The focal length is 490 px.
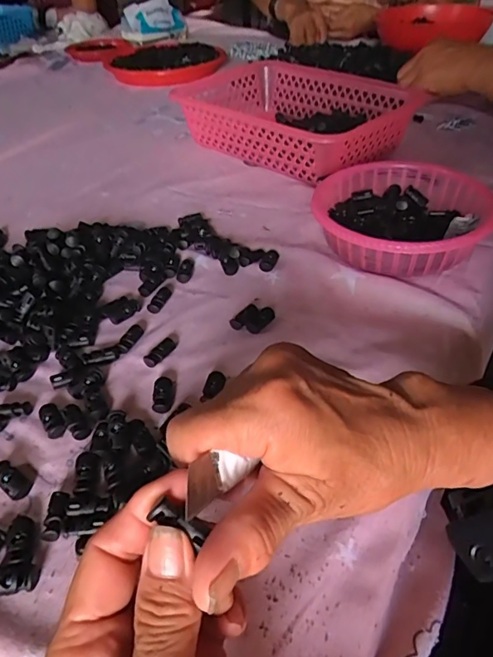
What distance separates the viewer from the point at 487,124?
0.675m

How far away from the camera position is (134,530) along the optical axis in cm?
18.5

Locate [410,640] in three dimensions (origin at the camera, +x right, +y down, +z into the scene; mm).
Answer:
(85, 162, 251)

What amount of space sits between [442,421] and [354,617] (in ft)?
0.370

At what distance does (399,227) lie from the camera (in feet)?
1.574

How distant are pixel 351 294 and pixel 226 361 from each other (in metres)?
0.132

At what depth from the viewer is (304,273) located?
0.461 meters

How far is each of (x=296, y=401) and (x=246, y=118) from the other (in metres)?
0.478

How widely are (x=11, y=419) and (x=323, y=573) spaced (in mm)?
238

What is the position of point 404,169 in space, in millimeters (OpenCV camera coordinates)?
(169, -170, 519)

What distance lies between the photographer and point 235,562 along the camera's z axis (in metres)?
0.165

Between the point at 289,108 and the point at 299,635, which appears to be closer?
the point at 299,635

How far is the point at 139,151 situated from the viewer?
696 mm

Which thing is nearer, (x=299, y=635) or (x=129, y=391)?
(x=299, y=635)

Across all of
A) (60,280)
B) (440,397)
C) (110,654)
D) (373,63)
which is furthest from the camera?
(373,63)

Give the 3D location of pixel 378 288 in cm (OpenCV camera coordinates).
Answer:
(11.8, -3.6, 43.4)

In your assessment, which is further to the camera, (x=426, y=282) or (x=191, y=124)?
(x=191, y=124)

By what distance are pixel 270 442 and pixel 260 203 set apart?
425 millimetres

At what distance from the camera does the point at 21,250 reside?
460 mm

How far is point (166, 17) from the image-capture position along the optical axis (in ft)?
3.825

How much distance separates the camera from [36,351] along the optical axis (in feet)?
1.290

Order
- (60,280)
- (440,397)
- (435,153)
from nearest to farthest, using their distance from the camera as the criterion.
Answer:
(440,397), (60,280), (435,153)

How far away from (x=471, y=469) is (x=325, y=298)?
0.231m
